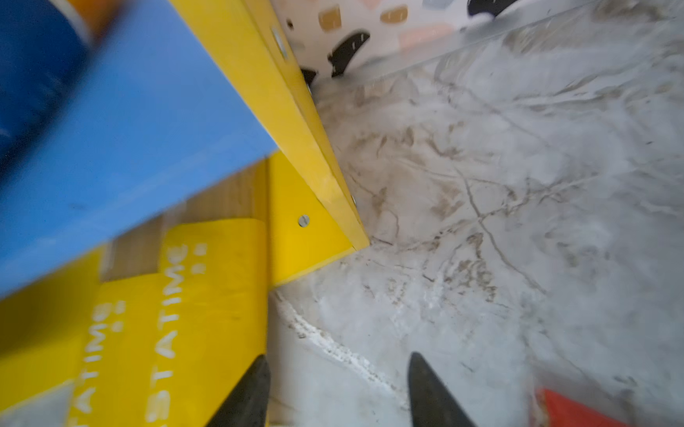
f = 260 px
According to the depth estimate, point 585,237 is 0.17 meters from the camera.
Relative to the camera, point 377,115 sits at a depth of 0.24 meters.
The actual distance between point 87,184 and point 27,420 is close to 0.30 meters.
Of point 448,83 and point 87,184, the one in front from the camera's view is point 87,184.
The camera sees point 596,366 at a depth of 0.15 meters.
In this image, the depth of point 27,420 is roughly 0.23 meters.
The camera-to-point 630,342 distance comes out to 0.15 meters.
